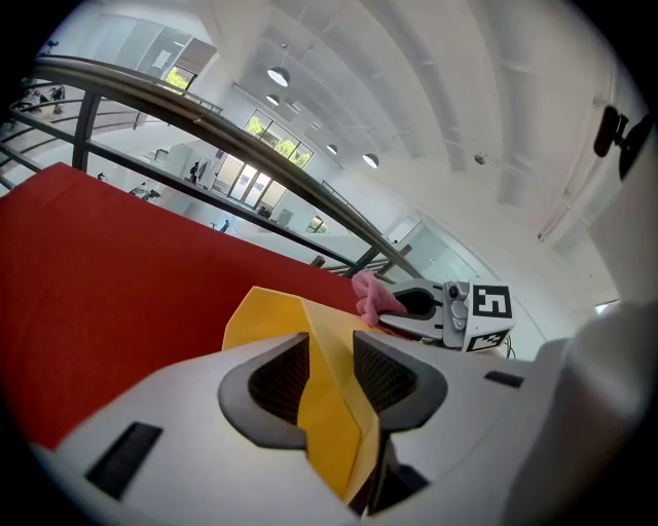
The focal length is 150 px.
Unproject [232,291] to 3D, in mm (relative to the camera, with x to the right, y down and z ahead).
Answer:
(-211, 72, 304)

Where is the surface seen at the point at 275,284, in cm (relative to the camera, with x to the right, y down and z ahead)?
(-14.9, 7.0, 41.0)

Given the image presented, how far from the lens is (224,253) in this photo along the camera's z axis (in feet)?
1.143

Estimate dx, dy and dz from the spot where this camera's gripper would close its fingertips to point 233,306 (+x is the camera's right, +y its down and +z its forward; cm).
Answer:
(-20.5, 4.7, 17.5)

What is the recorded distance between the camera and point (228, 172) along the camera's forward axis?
5063mm

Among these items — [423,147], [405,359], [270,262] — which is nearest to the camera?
[405,359]

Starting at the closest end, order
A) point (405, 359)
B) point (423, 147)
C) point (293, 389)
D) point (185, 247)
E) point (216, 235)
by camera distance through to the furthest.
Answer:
point (405, 359)
point (293, 389)
point (185, 247)
point (216, 235)
point (423, 147)

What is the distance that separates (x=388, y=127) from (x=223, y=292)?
4914mm

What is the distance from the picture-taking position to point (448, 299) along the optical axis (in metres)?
0.192

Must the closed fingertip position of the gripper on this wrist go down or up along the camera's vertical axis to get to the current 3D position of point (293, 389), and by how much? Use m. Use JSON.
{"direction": "down", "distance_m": 0.038}

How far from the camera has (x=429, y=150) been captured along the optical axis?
9.441ft

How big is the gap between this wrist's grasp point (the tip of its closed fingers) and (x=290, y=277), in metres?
0.388

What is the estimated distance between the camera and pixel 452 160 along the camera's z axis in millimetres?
2550

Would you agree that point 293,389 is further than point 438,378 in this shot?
Yes

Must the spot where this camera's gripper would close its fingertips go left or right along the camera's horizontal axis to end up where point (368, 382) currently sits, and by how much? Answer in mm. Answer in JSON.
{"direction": "right", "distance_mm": 20}

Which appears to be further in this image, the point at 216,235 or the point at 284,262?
the point at 284,262

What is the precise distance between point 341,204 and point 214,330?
1.907 ft

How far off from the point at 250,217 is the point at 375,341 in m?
0.576

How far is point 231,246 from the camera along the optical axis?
380 millimetres

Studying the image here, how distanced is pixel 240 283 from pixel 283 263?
18.1 cm

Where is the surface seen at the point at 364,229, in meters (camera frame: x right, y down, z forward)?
(0.171, -0.141, 0.740)

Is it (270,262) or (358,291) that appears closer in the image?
(358,291)

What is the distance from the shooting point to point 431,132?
243.0 cm

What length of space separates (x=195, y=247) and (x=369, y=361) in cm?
40.2

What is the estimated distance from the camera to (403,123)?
9.152 feet

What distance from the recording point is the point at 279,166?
1.394 ft

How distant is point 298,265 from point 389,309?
0.397 meters
